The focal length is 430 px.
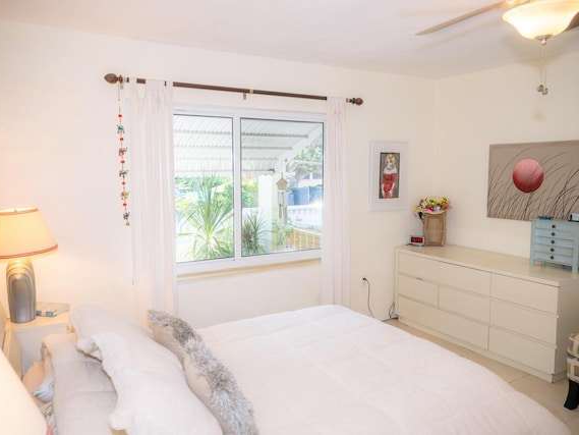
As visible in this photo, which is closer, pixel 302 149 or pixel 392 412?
pixel 392 412

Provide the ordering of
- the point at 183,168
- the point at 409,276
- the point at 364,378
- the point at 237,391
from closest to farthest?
1. the point at 237,391
2. the point at 364,378
3. the point at 183,168
4. the point at 409,276

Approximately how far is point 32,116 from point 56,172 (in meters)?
0.38

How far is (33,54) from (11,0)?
467 millimetres

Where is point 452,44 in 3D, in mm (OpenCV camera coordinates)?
(1225, -1301, 3166)

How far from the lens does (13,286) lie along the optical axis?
2.54 meters

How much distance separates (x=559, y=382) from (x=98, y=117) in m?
3.88

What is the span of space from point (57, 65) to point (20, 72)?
0.22 m

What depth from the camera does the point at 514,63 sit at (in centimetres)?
374

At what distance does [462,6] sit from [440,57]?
3.88 ft

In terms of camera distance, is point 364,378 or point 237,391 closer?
point 237,391

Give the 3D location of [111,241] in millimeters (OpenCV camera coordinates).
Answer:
(-1287, 177, 3120)

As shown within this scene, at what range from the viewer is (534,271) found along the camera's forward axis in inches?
130

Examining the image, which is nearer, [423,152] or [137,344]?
[137,344]

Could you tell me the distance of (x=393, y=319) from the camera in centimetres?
449

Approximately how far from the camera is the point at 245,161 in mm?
3679

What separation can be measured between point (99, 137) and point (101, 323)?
1574mm

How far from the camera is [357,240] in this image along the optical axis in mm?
4185

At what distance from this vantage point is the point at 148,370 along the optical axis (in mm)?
1534

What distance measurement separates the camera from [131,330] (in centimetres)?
199

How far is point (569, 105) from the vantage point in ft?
11.2

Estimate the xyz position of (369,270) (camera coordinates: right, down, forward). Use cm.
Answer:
(82, 54, 429)

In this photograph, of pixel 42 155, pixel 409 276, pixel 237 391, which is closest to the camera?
pixel 237 391
